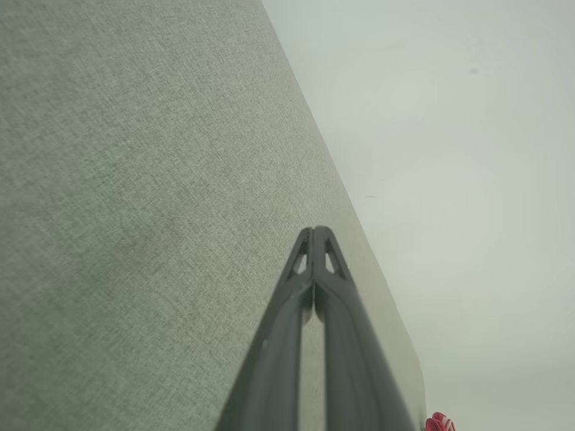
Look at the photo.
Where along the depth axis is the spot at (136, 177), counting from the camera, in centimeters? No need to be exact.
16 centimeters.
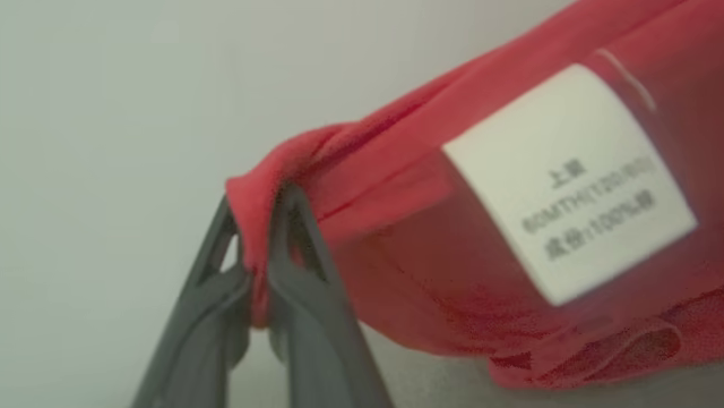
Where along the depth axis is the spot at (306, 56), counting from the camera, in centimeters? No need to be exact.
36 centimeters.
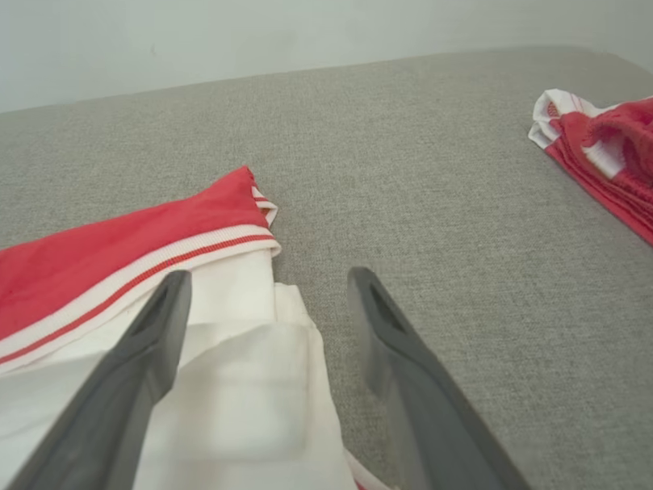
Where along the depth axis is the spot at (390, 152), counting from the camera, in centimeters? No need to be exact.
24 centimeters.
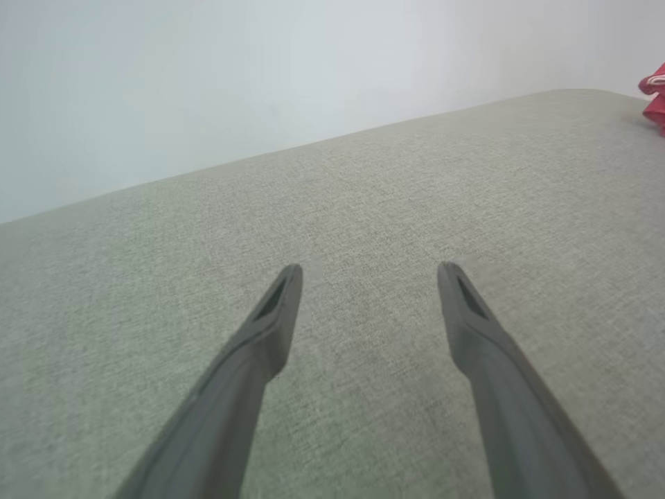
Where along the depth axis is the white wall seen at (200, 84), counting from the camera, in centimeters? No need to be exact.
46 centimeters.
